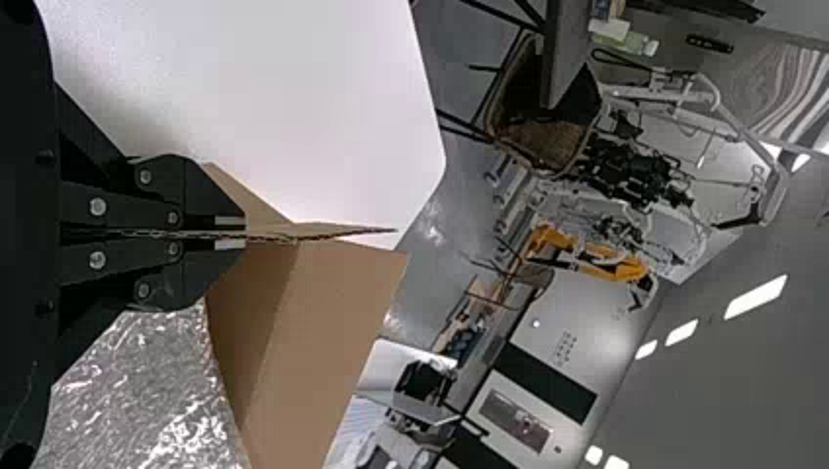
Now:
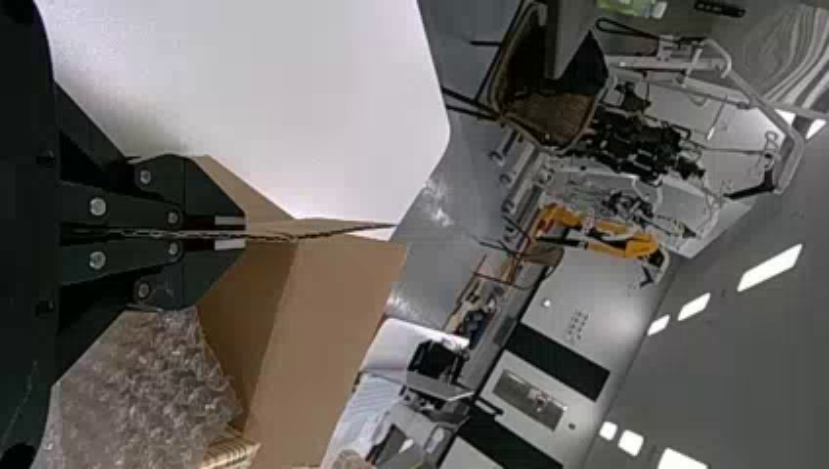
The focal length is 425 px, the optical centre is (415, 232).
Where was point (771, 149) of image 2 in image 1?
[757, 182]
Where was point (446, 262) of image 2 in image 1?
[437, 281]
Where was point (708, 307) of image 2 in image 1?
[695, 334]
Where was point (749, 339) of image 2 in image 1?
[735, 367]
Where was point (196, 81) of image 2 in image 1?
[204, 116]
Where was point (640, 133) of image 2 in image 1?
[631, 162]
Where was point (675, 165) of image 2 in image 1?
[665, 193]
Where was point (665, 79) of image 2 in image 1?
[657, 109]
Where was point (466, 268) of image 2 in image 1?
[457, 287]
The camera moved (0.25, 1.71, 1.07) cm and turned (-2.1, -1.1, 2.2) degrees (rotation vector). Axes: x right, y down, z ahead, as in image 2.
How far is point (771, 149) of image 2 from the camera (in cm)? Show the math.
Same point in image 1: (757, 182)
Lens distortion: small
Corrected for the turn = (757, 182) rotated by (2.1, 1.1, -2.2) degrees = (770, 152)
Disparity in y = 152 - 149 = 3 px, too small to triangulate
Estimated depth ≈ 229.0 cm
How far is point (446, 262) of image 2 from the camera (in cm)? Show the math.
Same point in image 1: (437, 281)
Lens distortion: small
Corrected for the turn = (437, 281) rotated by (2.1, 1.1, -2.2) degrees = (447, 264)
Disparity in y = 264 - 262 = 2 px, too small to triangulate
Estimated depth ≈ 369.3 cm
